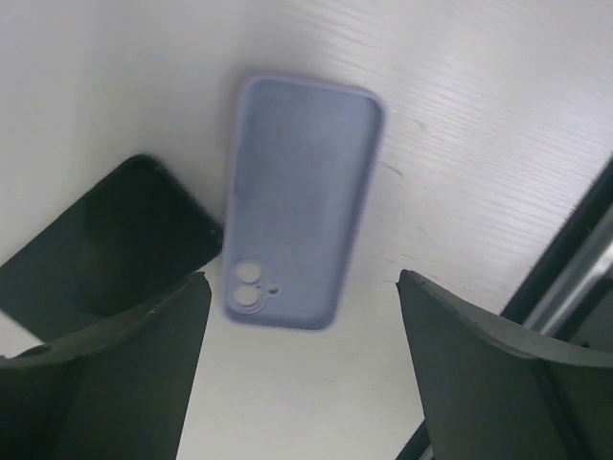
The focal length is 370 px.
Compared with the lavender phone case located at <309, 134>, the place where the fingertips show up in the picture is lower.
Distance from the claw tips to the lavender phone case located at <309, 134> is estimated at 8 centimeters.
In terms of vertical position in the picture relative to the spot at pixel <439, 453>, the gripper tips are further up.
